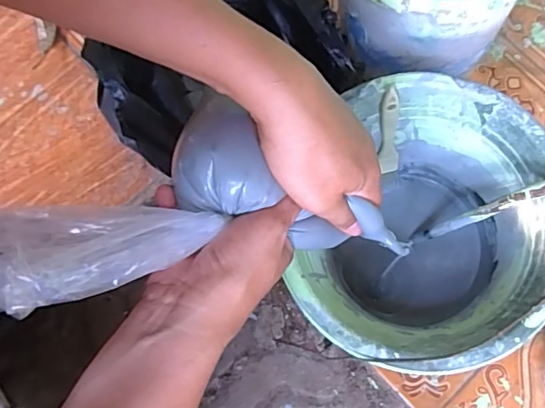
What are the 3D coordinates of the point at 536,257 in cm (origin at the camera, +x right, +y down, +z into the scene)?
(23.0, 4.7, 42.1)

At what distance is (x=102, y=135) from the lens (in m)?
0.649

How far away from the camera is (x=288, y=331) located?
587mm

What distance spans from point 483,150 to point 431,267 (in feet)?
0.460

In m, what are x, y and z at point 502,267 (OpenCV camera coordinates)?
(0.224, 0.062, 0.476)

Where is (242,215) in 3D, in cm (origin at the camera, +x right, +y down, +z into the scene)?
(-1.7, 0.8, 33.0)

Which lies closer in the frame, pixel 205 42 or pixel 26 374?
pixel 205 42

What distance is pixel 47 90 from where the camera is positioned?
674 mm

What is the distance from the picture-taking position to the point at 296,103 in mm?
285

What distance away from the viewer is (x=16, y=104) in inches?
26.57

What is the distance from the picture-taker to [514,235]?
46.5 cm

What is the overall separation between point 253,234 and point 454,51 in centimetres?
31.9

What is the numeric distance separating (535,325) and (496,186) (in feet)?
0.551

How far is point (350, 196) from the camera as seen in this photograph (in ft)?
1.137

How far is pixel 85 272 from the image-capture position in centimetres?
29.7

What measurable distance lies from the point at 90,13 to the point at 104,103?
0.306 m

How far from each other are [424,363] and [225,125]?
0.228m

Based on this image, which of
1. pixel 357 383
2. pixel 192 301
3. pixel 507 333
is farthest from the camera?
pixel 357 383

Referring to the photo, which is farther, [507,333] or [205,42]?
[507,333]

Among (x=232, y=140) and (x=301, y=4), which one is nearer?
(x=232, y=140)

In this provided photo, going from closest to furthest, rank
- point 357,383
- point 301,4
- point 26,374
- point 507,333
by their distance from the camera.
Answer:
point 507,333
point 301,4
point 357,383
point 26,374

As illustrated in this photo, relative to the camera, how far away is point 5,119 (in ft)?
2.204

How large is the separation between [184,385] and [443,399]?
337mm
